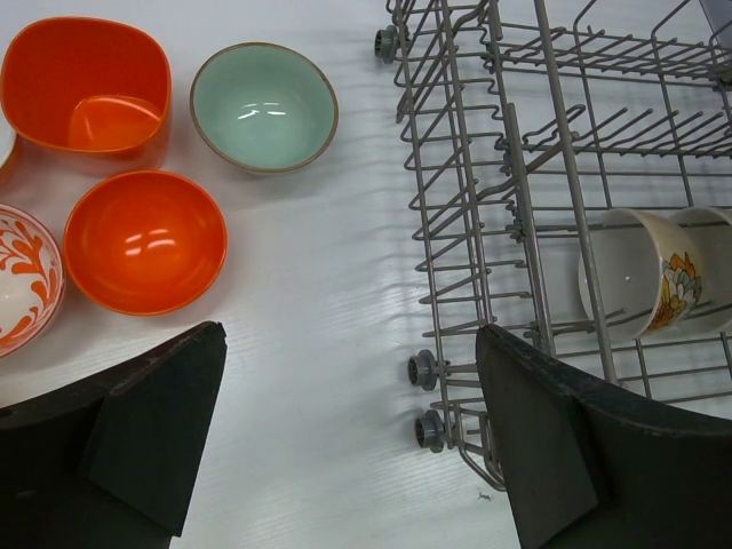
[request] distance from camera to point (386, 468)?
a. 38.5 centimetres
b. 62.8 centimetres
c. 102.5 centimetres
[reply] a
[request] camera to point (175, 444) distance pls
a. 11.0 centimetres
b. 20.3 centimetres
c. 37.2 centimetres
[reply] a
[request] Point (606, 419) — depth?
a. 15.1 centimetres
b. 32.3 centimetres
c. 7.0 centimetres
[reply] c
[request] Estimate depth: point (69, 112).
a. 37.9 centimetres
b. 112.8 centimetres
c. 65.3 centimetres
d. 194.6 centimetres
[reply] a
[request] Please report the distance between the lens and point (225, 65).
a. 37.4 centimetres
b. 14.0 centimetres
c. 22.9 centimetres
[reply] a
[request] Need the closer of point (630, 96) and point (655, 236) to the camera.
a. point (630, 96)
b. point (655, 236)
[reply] b
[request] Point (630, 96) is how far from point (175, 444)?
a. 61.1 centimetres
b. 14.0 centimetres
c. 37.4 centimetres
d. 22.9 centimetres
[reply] a
